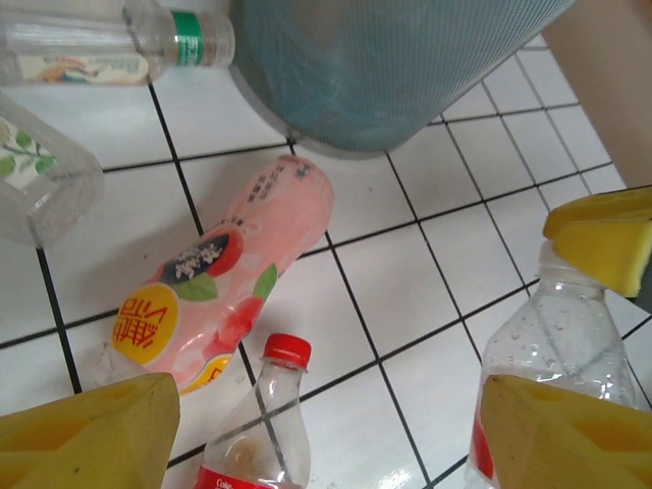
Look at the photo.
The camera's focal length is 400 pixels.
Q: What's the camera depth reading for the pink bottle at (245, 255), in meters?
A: 0.242 m.
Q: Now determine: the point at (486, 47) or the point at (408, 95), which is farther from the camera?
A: The point at (408, 95).
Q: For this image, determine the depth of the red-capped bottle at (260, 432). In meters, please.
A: 0.227 m.
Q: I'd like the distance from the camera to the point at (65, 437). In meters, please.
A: 0.070 m.
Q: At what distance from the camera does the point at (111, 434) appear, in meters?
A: 0.067 m.
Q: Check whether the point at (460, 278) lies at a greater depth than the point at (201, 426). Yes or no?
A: Yes.
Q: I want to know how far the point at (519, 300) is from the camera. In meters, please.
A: 0.409 m.
